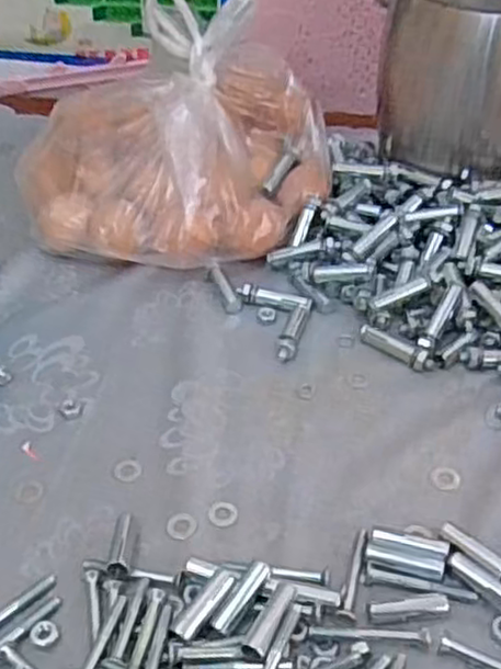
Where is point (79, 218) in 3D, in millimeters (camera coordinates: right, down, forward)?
(-130, -88, 587)

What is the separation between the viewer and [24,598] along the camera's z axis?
14.88 inches

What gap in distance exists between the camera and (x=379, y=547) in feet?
1.292

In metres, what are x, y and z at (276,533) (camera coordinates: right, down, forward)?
(0.014, 0.108, 0.412)

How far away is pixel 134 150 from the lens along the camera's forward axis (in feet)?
1.954

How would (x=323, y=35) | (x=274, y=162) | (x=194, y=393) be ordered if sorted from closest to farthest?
(x=194, y=393) → (x=274, y=162) → (x=323, y=35)

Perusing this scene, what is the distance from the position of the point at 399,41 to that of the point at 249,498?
14.84 inches

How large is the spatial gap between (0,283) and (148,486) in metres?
0.238

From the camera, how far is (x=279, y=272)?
58.5 cm

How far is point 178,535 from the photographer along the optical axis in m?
0.409

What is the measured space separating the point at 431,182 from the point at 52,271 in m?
0.304

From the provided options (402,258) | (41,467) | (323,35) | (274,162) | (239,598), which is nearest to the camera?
(239,598)

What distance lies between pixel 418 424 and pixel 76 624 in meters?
0.232

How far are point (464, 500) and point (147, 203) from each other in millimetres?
309

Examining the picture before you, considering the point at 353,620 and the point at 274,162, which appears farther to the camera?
the point at 274,162

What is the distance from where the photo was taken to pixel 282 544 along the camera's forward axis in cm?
40.6

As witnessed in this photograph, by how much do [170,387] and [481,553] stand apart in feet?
0.707

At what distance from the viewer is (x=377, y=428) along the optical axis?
470 mm

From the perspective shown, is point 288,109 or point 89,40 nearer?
point 288,109

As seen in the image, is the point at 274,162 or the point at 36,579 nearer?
the point at 36,579

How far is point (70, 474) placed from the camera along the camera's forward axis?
44.4 centimetres

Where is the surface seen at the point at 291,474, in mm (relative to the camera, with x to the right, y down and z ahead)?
(24, 81, 443)

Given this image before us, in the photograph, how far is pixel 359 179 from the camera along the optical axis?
62.9cm
